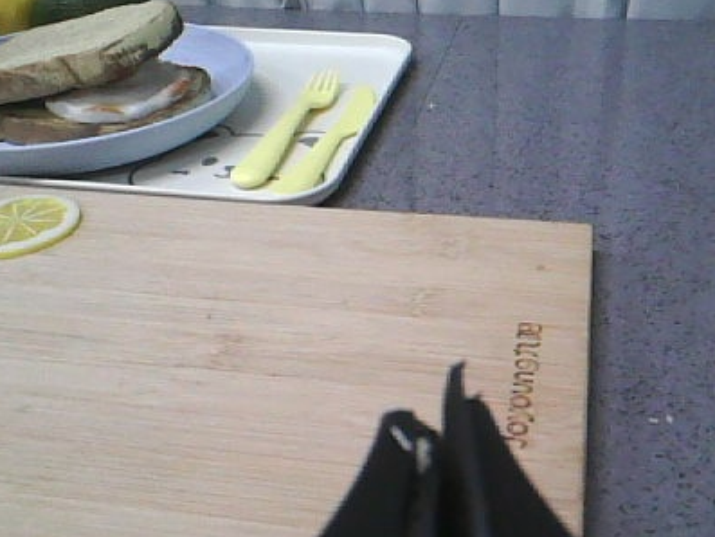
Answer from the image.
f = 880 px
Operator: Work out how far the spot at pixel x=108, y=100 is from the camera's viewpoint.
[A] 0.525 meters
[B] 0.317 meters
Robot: [A]
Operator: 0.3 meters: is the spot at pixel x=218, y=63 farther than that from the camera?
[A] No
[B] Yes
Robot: [B]
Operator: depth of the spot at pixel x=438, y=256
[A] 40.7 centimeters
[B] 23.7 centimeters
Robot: [A]
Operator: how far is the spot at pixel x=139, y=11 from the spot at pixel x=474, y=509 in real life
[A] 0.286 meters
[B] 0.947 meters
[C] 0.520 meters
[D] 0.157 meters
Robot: [C]
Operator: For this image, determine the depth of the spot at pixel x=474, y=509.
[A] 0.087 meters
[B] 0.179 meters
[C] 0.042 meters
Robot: [A]
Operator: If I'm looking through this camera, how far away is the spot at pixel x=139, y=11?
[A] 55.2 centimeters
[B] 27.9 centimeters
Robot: [A]
